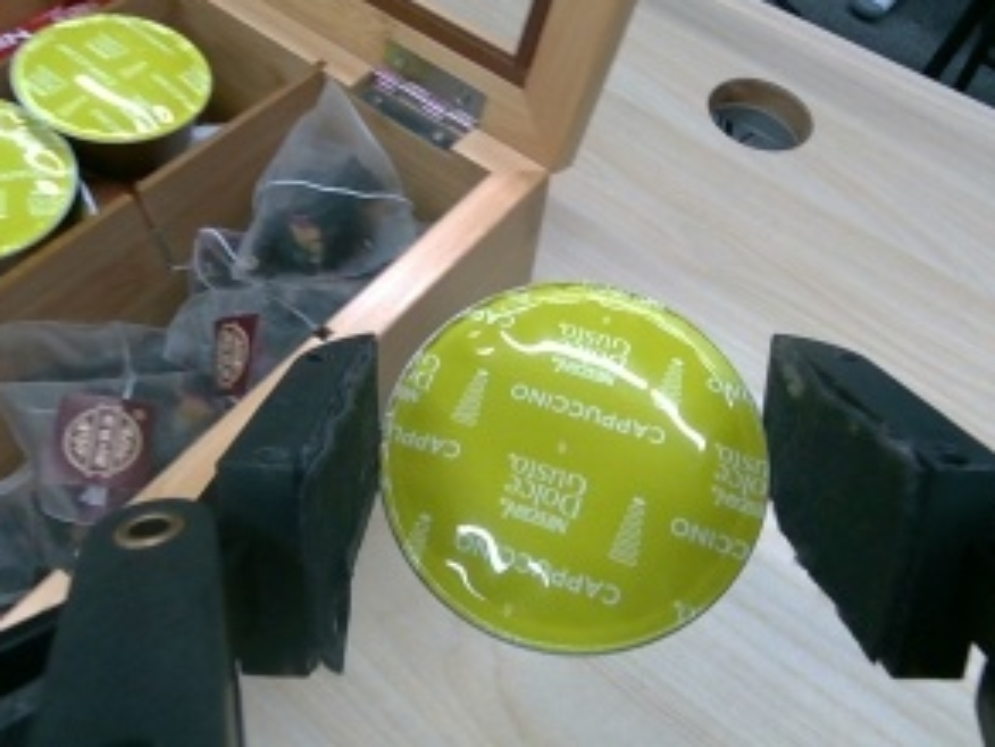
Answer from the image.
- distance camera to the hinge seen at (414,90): 224 mm.
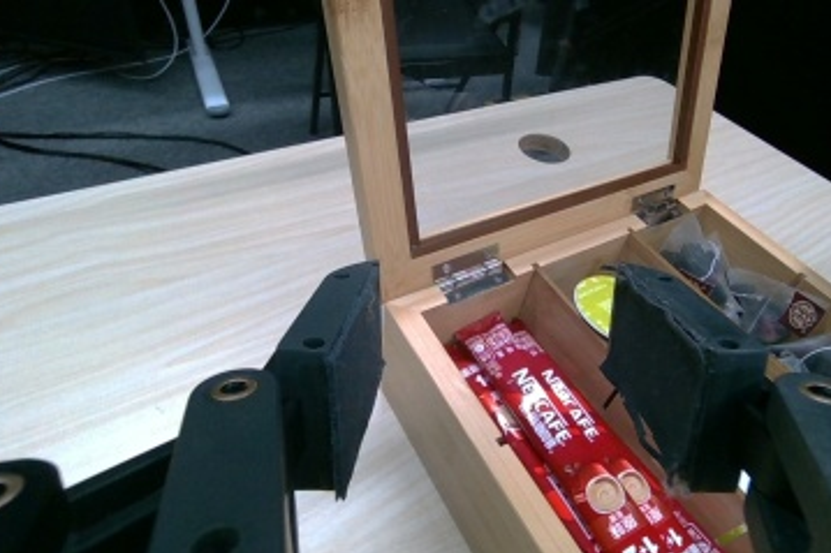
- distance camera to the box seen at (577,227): 276 mm.
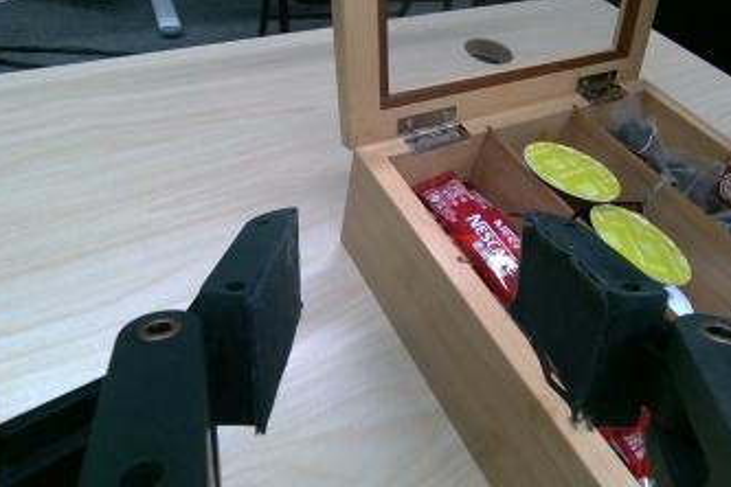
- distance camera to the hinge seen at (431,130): 257 mm.
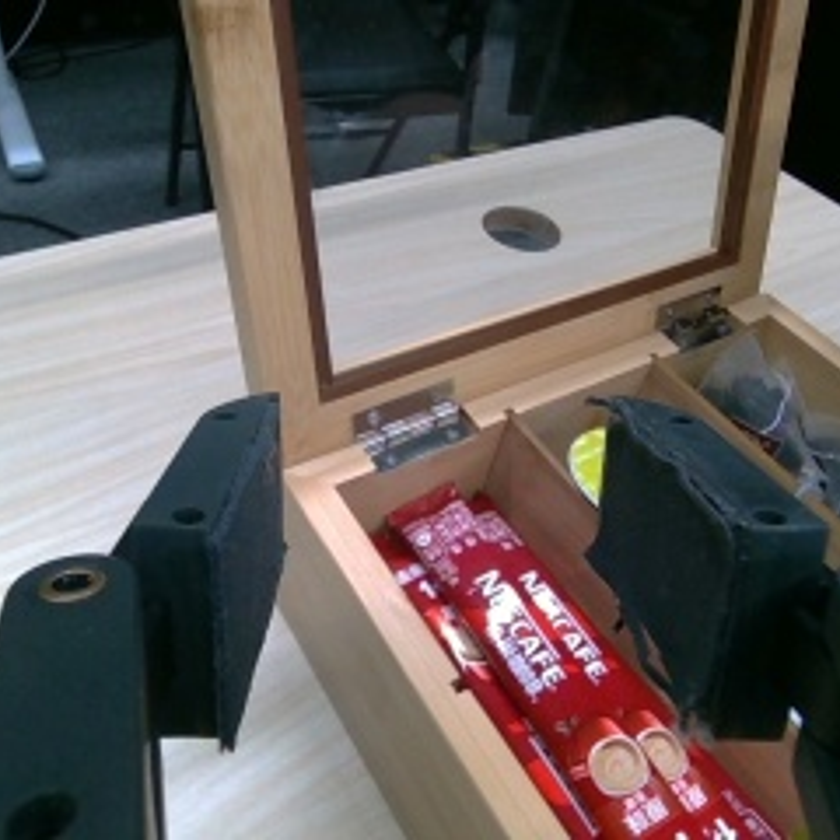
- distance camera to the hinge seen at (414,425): 244 mm.
